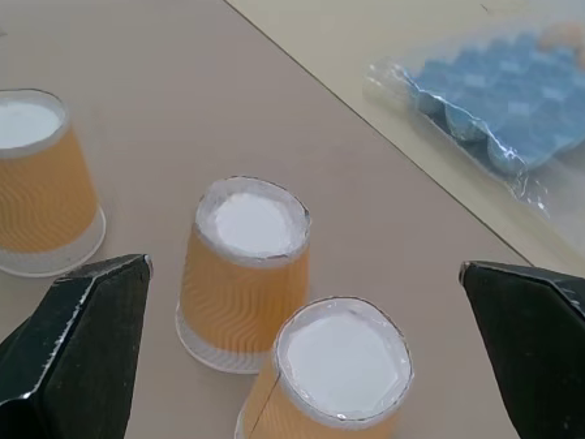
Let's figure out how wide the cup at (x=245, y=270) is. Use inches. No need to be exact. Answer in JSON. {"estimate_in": 2}
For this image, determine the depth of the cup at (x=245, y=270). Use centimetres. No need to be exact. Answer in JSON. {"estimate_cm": 22}
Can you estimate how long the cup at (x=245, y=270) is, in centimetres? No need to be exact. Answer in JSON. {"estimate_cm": 10}
